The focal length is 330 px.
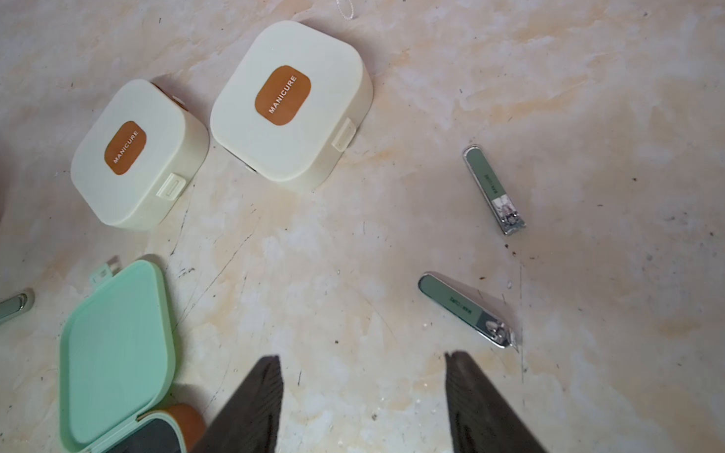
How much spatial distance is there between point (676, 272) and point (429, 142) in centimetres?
15.0

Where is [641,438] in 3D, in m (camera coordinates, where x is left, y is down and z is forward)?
(-0.134, 0.094, 0.171)

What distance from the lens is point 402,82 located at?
247 millimetres

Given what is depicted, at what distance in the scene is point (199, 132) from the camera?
0.928ft

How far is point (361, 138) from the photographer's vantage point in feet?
0.813

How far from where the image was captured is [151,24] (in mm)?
358

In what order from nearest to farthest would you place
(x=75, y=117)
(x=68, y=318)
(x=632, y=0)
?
(x=632, y=0), (x=68, y=318), (x=75, y=117)

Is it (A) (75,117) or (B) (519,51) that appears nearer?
(B) (519,51)

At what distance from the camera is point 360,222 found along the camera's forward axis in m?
0.235

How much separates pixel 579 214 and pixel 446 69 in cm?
12.7

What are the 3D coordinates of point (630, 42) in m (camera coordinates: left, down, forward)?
(-0.170, -0.109, 0.204)

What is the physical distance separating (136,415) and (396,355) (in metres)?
0.187

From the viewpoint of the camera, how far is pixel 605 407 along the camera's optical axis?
17.7 cm

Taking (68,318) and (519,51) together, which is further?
(68,318)

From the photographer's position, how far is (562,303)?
19.1 cm

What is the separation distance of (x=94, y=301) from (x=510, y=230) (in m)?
0.337

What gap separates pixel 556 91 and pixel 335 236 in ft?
0.565

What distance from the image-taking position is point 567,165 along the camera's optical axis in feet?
0.664

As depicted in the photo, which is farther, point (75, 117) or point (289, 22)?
point (75, 117)

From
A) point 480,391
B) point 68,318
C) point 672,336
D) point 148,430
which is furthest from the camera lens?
point 68,318

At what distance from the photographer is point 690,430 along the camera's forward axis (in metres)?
0.166

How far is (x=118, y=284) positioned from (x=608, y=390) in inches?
13.84

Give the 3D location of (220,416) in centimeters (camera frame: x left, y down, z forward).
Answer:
(3.2, 3.9, 7.8)
